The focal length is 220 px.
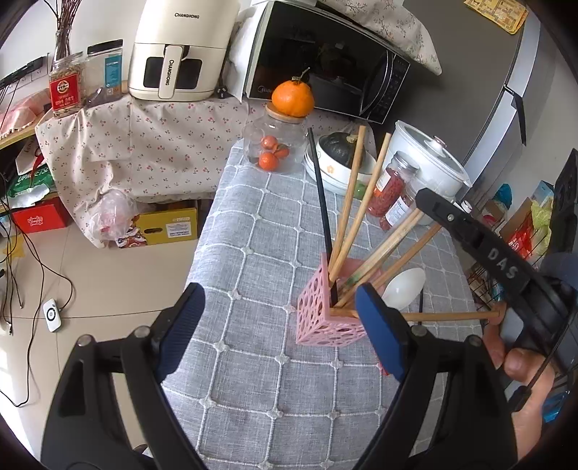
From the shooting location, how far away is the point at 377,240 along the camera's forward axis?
1.338 ft

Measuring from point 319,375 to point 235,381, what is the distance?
0.100 m

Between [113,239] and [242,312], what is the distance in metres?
0.400

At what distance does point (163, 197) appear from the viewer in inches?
20.50

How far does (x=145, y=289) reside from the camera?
518 millimetres

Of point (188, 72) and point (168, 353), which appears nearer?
point (168, 353)

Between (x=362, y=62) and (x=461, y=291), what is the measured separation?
2.010 feet

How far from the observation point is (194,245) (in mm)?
649

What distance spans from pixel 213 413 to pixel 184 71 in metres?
0.581

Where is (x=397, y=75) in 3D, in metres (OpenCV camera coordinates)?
(0.344, -0.441, 0.465)

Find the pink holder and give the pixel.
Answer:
[318,314]

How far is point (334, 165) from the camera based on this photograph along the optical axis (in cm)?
41.7

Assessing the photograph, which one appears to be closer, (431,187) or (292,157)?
(431,187)

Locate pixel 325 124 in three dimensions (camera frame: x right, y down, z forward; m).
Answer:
(0.134, -0.302, 0.595)

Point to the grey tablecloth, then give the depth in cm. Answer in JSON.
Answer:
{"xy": [252, 231], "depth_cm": 33.9}

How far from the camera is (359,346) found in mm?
258

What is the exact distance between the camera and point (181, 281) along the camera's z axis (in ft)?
1.868

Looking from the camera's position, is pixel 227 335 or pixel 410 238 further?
pixel 410 238

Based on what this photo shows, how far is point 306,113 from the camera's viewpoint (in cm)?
37.5
